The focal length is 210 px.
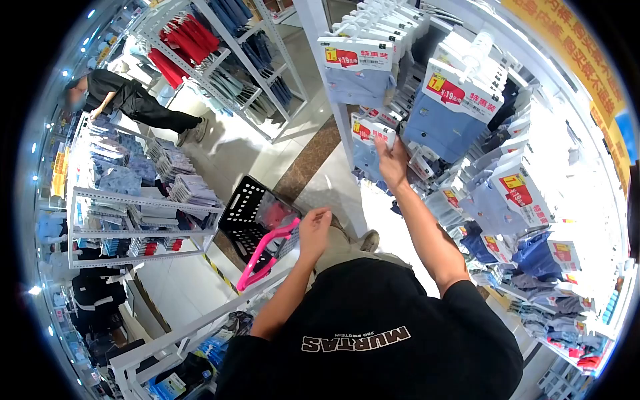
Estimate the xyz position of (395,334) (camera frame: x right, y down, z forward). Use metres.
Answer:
(0.084, 0.164, 0.232)

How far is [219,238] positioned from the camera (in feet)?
5.92

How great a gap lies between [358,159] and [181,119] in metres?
2.71

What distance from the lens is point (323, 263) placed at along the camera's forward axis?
0.66m

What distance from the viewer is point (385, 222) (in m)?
1.54

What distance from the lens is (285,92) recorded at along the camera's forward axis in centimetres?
139.2

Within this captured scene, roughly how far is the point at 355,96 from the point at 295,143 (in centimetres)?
143.7

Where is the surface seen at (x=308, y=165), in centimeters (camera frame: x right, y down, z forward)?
(-20.4, -40.0, 164.3)

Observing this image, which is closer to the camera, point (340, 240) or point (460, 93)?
point (460, 93)

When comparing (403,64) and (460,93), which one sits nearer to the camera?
(460,93)

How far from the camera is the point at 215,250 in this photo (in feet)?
6.04

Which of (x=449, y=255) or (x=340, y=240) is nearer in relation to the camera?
(x=449, y=255)

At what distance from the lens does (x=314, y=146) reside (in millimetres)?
1652

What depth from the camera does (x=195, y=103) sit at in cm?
218.6

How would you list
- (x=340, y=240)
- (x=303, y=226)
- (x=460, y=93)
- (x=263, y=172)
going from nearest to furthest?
(x=460, y=93), (x=303, y=226), (x=340, y=240), (x=263, y=172)

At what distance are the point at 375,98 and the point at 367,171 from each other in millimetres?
254

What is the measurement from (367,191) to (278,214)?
68.8 cm

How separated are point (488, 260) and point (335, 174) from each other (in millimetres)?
1278

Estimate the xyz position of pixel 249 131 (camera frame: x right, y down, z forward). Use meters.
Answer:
(-0.861, -0.839, 1.849)

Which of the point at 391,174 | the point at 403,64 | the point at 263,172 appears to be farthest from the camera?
the point at 263,172

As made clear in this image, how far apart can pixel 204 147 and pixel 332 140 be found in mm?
1488

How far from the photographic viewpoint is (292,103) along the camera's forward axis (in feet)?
5.36

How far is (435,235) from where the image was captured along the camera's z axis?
0.38 meters
